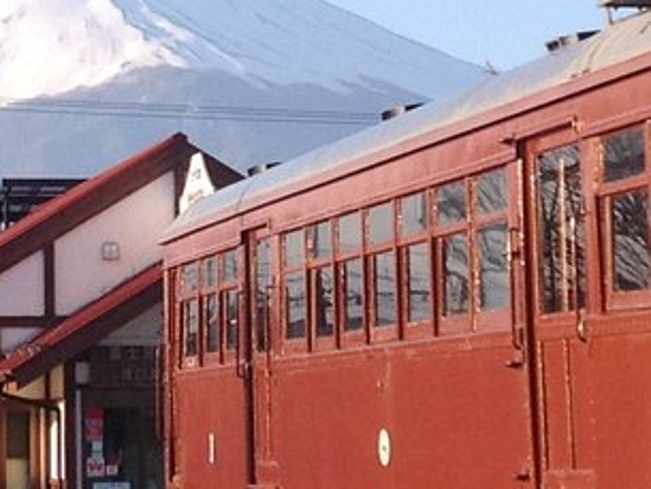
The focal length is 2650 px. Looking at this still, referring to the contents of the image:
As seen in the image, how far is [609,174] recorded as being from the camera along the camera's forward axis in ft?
34.8

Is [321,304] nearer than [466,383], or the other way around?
[466,383]

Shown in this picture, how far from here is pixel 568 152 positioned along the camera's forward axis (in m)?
11.1

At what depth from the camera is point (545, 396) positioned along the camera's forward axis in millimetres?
11444

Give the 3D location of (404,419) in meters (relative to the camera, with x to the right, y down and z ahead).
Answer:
(0.40, 0.89, 13.52)

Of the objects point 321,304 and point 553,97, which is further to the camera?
point 321,304

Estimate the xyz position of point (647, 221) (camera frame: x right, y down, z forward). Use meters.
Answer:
(1.25, -0.09, 10.26)

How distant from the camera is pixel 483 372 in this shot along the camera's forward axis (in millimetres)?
12153

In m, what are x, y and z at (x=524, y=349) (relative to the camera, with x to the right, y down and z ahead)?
(0.86, 0.45, 11.55)

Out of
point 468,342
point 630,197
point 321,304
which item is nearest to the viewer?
point 630,197

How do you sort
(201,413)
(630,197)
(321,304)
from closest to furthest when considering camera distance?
(630,197) < (321,304) < (201,413)

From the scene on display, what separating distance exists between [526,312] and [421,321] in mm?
1662

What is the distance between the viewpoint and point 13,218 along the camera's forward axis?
34.2 m

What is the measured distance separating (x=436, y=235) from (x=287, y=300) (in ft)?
10.7

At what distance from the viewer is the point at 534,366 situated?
37.7 feet

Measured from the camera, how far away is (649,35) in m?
10.5

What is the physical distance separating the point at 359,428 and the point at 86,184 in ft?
44.0

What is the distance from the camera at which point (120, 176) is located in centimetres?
2740

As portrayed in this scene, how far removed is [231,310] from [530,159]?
6183mm

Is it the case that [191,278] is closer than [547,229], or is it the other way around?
[547,229]

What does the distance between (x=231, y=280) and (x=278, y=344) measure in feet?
4.47

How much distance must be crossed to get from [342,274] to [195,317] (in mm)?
4260

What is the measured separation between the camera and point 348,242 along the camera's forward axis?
14469 millimetres
